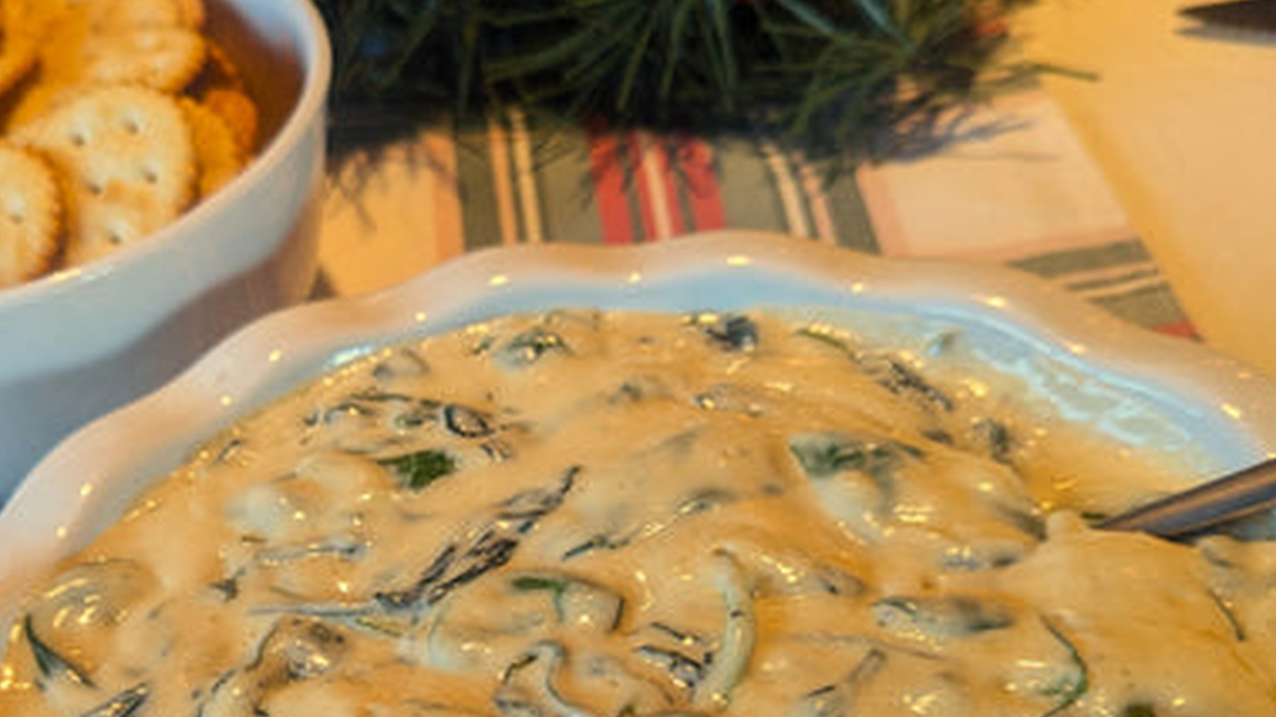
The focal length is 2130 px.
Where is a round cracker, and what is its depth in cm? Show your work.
Position in the image: (116, 166)
Opposite edges: (99, 257), (132, 89)
Apparent span = sqrt((132 - 99)^2 + (257 - 89)^2) = 171 px
Physical span: about 4.3 cm
Distance from the camera = focal length * physical span / apparent span = 2130 * 4.3 / 171 = 53.6 cm
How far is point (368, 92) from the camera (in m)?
0.67
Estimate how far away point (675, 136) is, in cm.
65.8
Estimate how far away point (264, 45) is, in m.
0.59
